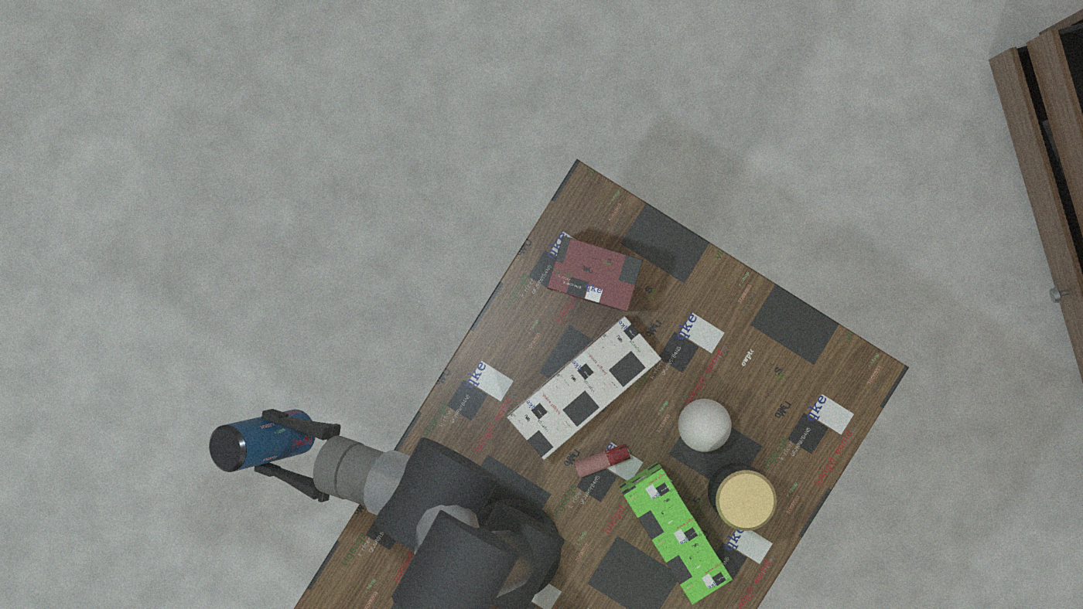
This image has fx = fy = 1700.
<question>The ball @ (705,425) — depth, in m?</question>
<answer>The depth is 2.11 m.</answer>
<question>The can @ (257,442) — depth, in m?</question>
<answer>The depth is 1.89 m.</answer>
<question>The box @ (674,532) — depth, in m?</question>
<answer>The depth is 2.09 m.</answer>
<question>Point (193,144) — depth, in m?</question>
<answer>The depth is 3.00 m.</answer>
<question>Point (831,501) — depth, in m?</question>
<answer>The depth is 3.00 m.</answer>
<question>Point (990,577) — depth, in m?</question>
<answer>The depth is 3.00 m.</answer>
<question>Would you say point (632,366) or point (430,592) is farther from the camera?</question>
<answer>Point (632,366) is the farther one.</answer>
<question>I need to know: is point (601,400) over 0.89 m from the camera?</question>
<answer>yep</answer>
